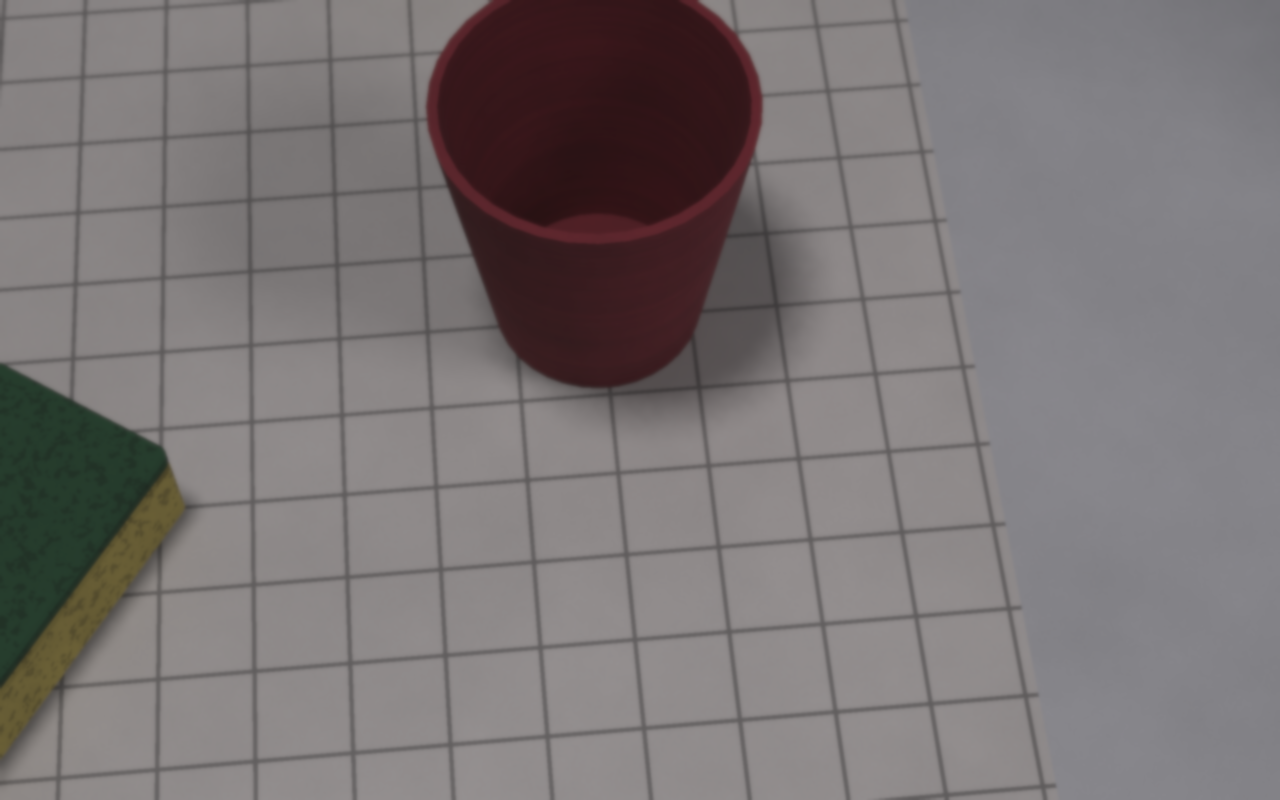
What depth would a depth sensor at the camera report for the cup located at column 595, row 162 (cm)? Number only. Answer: 67.5
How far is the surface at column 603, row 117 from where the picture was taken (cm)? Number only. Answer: 66.0
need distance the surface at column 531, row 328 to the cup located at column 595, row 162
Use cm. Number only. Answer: 6.4
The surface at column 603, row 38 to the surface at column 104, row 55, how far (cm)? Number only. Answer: 18.4
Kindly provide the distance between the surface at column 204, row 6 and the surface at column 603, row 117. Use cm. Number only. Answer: 15.8
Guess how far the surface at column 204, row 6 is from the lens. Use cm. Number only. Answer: 73.6
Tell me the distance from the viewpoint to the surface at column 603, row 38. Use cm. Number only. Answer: 63.5
